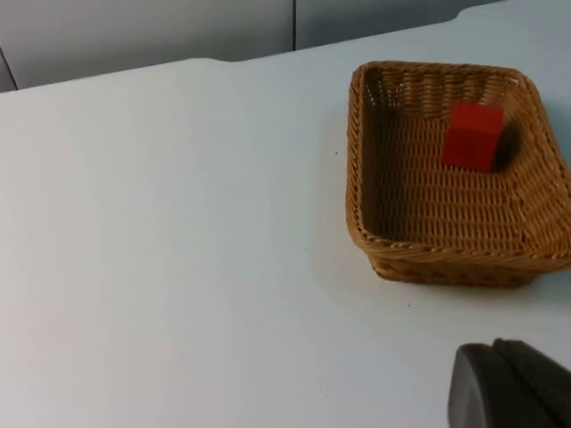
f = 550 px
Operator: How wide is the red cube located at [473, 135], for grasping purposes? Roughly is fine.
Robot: Roughly 5 centimeters.
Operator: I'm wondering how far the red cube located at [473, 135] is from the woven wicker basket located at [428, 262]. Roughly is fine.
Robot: Roughly 18 centimeters.
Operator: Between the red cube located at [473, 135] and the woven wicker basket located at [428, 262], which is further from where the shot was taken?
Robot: The red cube.
